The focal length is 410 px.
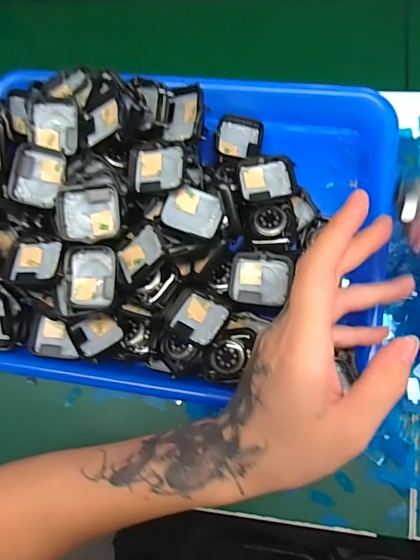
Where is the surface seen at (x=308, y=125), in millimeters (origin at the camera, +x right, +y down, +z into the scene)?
(80, -126, 356)

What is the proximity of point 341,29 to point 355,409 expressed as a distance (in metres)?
1.010

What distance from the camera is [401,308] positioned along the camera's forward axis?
32.3cm

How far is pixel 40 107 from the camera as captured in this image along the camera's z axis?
310 millimetres

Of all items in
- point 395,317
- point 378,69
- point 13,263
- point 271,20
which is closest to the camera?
point 13,263

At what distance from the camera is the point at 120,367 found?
31.5cm

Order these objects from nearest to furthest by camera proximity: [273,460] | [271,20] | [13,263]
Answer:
[273,460] < [13,263] < [271,20]

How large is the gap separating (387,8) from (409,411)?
94.3 centimetres

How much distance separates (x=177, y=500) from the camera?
0.222 m

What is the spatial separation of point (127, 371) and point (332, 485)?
0.172 m

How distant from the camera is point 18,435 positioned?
32.6cm

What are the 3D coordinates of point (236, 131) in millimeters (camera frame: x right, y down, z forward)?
(21, -120, 350)

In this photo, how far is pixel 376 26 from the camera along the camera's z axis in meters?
0.969

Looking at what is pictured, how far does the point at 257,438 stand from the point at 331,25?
101.7 cm

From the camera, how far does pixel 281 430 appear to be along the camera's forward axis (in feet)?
0.665

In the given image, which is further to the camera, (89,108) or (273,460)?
(89,108)

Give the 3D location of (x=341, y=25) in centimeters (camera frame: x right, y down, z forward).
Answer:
(28.4, -55.4, 96.9)

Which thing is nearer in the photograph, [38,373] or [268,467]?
[268,467]

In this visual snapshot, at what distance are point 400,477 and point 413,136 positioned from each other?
262 mm

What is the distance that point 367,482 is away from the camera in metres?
0.298

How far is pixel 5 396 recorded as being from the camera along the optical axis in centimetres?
31.8

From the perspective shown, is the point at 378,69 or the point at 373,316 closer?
the point at 373,316

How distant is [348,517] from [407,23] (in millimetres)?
1042
